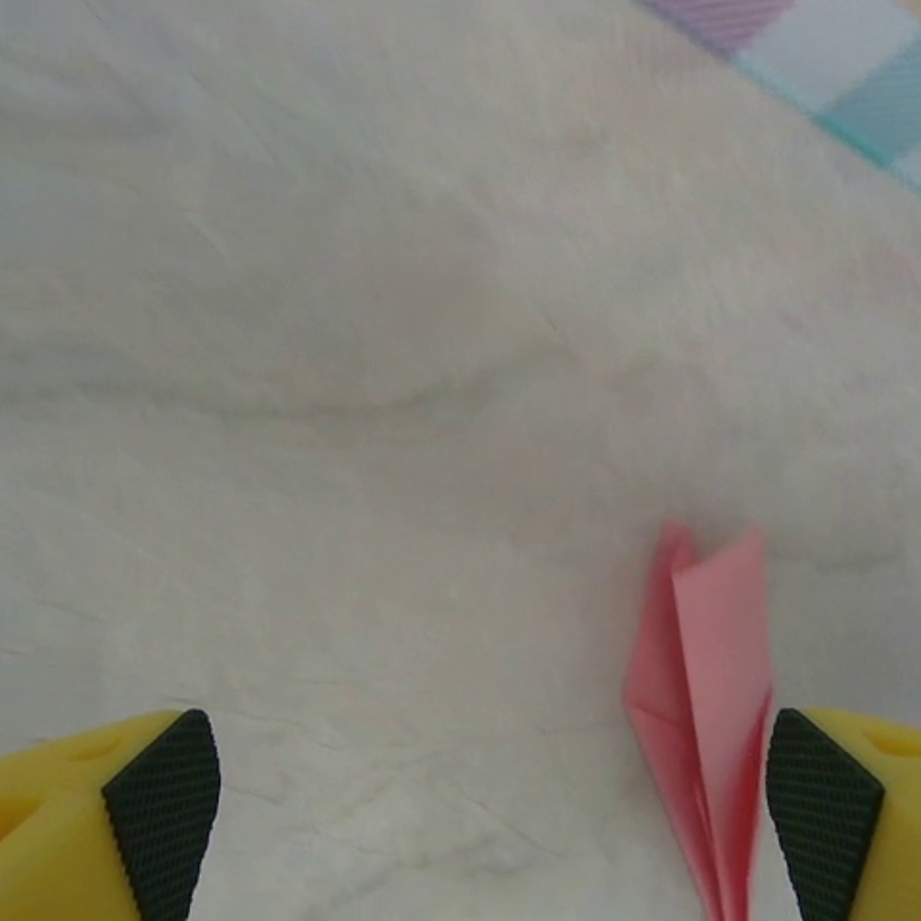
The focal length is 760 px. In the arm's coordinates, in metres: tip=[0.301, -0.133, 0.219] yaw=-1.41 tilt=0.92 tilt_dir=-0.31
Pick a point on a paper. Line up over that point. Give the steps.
Paper: at (697, 691)
Spot straight below the gripper: (189, 732)
Gap right in the picture ≈ 0.218 m
Gap up in the picture ≈ 0.016 m
Picture right, in the arm's axes = (cos(yaw), sin(yaw)) = (cos(-1.41), sin(-1.41)) = (0.160, -0.987)
Picture up, in the arm's axes = (-sin(yaw), cos(yaw)) = (0.987, 0.160)
Move = gap right × picture right + gap up × picture up = 0.218 × (0.160, -0.987) + 0.016 × (0.987, 0.160) = (0.051, -0.213) m
Target = tip + move = (0.301, -0.133) + (0.051, -0.213) = (0.352, -0.346) m
Distance to move = √(0.051² + (-0.213)²) = 0.219 m
Lined up to begin with (within 0.02 m)? 0.219 ≥ 0.02, so no
